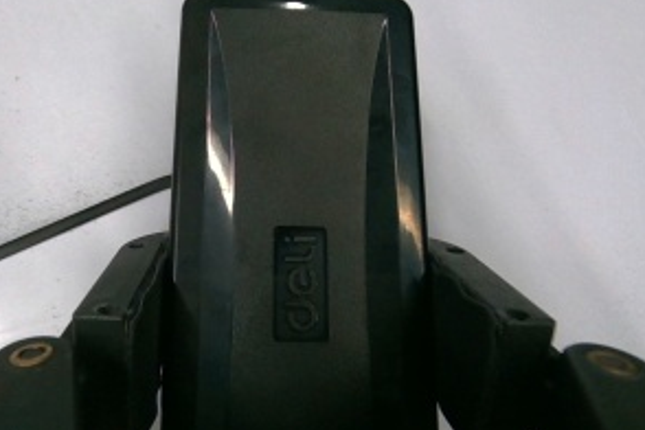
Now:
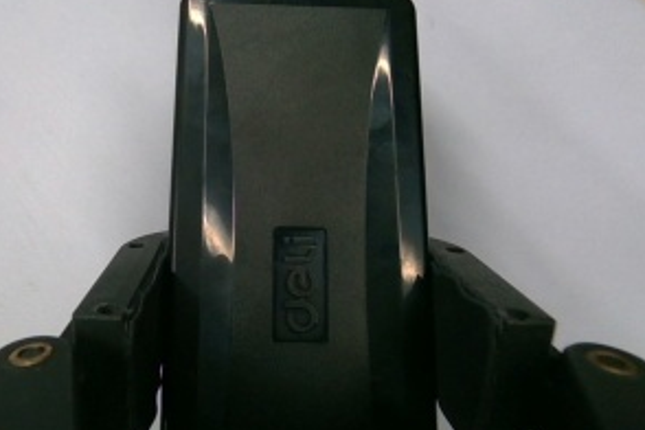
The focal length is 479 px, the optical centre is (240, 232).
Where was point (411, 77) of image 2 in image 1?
on the gripper
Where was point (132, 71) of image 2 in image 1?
[537, 92]
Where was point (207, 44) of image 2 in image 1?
moved
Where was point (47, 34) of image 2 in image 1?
[448, 23]
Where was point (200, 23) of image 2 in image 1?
moved
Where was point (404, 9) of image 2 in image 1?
on the gripper
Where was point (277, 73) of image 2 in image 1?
moved
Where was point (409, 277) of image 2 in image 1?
moved
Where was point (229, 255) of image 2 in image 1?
moved
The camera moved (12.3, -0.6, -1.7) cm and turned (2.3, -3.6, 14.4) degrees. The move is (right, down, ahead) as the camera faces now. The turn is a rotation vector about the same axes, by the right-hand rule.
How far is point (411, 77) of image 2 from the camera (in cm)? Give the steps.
Match in image 1: it moves with the camera, so can't triangulate
Depth ≈ 8.6 cm
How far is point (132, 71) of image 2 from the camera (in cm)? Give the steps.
Match in image 1: (537, 92)
Lens distortion: small
Corrected for the turn = (537, 92) rotated by (-2.3, 3.6, -14.4) degrees = (532, 33)
Parallax in x = 532 - 132 = 400 px
Pixels from centre = 532 - 240 = 292 px
Depth = (focal length · move right - pixels from centre · move ahead) / parallax = (479 · 12.3 - 292 · (-1.7)) / 400 = (5891.7 - (-496.4)) / 400 = 6388.1 / 400 = 16.0 cm
